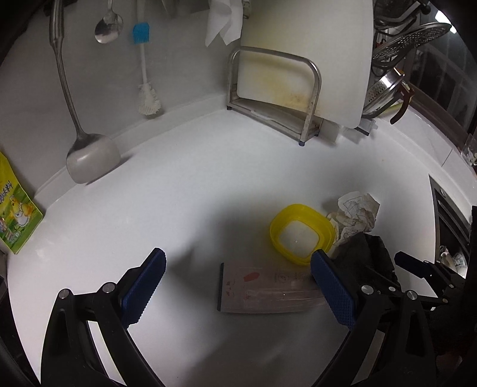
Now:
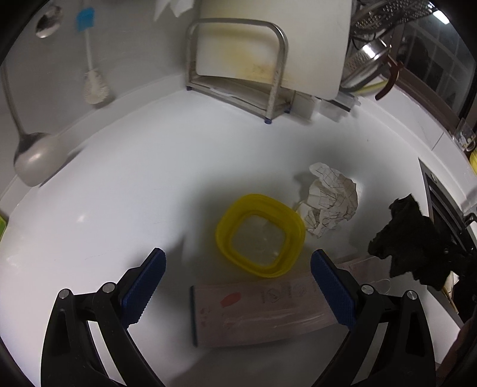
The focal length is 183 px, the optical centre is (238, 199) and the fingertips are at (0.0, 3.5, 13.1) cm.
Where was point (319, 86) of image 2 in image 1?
[344, 116]
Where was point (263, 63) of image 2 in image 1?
[299, 93]
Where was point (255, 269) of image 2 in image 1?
[293, 257]
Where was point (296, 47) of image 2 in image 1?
[328, 82]
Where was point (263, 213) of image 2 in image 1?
[303, 220]
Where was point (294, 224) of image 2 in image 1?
[327, 229]
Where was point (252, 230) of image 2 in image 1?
[295, 231]
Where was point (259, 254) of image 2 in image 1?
[298, 248]
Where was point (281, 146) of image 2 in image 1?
[313, 165]
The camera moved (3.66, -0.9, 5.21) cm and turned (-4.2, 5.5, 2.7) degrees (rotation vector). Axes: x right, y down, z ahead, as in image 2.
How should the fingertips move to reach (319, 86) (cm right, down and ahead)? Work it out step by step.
Match in image 1: (344, 116)
Lens distortion: too large to triangulate
Depth ≈ 20.0 cm
Right of the camera ≈ 11.1 cm
Down from the camera ≈ -15.7 cm
Offset = (right, down, depth) - fingertips = (11.1, -15.7, 20.0) - (0.0, 3.5, 13.1) = (11.1, -19.2, 6.9) cm
Between the fingers? no
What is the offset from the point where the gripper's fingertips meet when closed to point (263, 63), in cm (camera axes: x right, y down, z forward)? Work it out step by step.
Match in image 1: (299, 93)
Lens distortion: too large to triangulate
Depth ≈ 21.9 cm
Right of the camera ≈ 3.8 cm
Down from the camera ≈ -20.6 cm
Offset = (right, down, depth) - fingertips = (3.8, -20.6, 21.9) - (0.0, 3.5, 13.1) = (3.8, -24.1, 8.8) cm
Between the fingers? no
